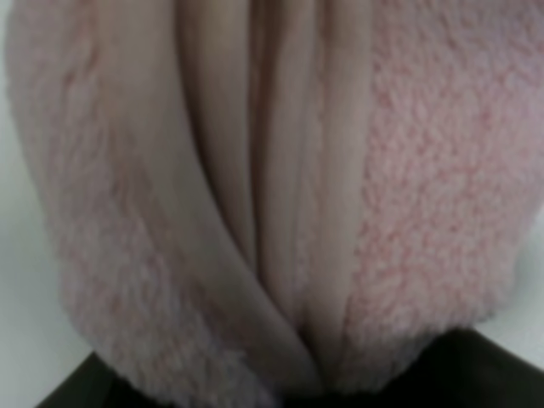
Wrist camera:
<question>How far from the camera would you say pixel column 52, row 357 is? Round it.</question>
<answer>Roughly 17 centimeters from the viewpoint.</answer>
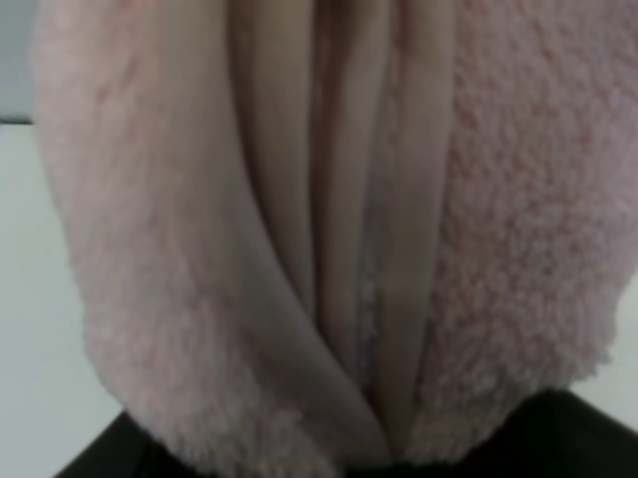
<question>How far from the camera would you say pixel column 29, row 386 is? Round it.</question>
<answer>Roughly 52 centimeters from the viewpoint.</answer>
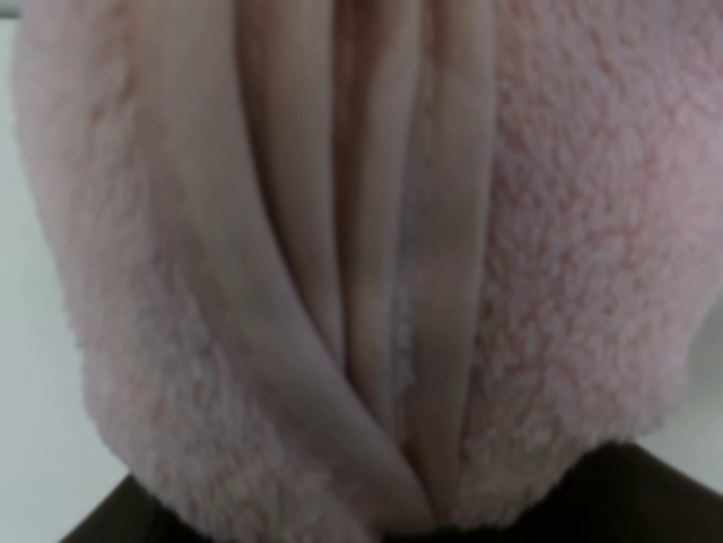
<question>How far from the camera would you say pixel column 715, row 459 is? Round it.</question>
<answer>Roughly 16 centimeters from the viewpoint.</answer>
